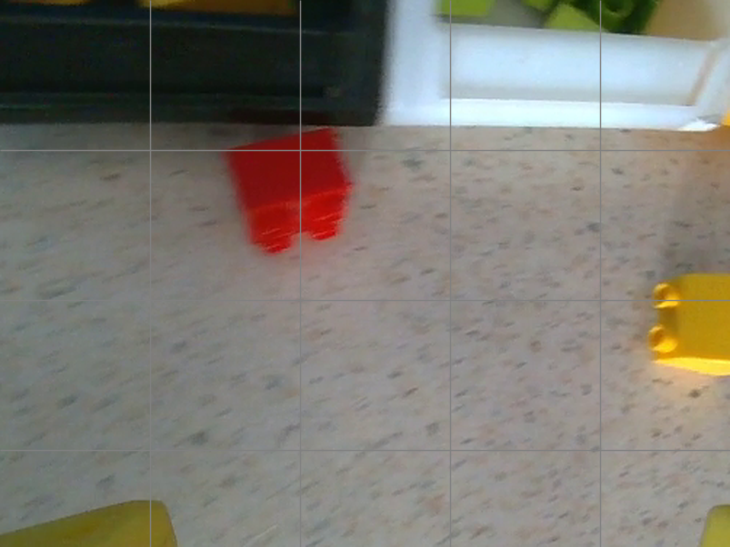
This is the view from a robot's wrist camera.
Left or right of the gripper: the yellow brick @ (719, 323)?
Pretty sure it's right.
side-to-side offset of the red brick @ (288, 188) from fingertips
Just about 41mm left.
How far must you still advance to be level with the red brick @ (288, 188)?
Around 89mm to go.
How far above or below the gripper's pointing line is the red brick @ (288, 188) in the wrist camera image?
The red brick @ (288, 188) is 35mm up.
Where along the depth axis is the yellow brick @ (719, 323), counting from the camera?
Approximately 194mm.
